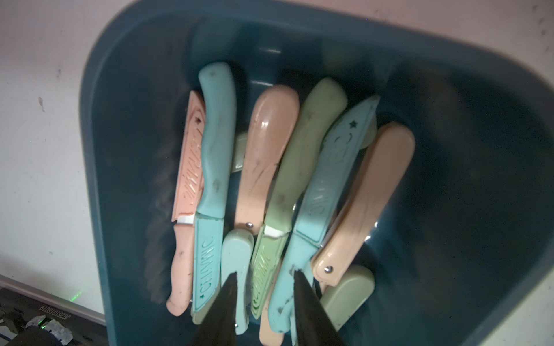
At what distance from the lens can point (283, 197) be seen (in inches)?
4.59

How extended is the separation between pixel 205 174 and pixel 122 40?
0.070 metres

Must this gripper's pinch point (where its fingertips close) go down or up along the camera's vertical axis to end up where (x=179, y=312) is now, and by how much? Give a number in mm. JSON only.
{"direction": "down", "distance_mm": 63}

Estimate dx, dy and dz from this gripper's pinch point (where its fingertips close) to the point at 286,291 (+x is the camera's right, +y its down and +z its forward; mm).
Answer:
(12, 28, 44)

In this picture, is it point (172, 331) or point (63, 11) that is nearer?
point (63, 11)

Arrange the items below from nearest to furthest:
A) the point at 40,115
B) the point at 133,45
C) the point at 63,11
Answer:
the point at 133,45, the point at 63,11, the point at 40,115

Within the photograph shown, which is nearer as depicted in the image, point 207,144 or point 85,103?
point 85,103

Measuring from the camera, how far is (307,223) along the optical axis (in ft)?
0.401

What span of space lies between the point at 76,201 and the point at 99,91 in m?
0.180

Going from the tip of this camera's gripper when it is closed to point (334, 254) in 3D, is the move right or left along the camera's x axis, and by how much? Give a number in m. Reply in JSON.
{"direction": "right", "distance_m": 0.040}

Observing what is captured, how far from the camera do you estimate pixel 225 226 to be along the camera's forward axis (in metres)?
0.152

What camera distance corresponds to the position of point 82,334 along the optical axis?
0.250 meters

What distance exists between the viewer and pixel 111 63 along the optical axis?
0.071 metres

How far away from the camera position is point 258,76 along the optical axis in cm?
11.6

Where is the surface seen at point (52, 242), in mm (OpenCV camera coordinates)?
(-245, 73, 219)

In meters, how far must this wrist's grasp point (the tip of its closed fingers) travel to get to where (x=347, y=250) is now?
0.055

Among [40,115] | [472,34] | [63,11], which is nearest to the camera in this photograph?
[472,34]

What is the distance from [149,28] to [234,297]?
9.5 cm

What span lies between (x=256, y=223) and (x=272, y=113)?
0.069 meters

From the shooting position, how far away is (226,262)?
14.6cm

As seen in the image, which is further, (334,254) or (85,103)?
(334,254)

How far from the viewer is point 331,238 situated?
0.399 ft

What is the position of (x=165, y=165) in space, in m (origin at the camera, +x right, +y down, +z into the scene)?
(-0.068, -0.005, 0.128)

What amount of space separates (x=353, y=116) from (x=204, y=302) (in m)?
0.168

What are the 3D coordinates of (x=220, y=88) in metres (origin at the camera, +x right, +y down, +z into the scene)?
(-0.026, -0.042, 0.104)

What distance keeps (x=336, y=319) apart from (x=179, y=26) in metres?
0.182

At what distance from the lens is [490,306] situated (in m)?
0.068
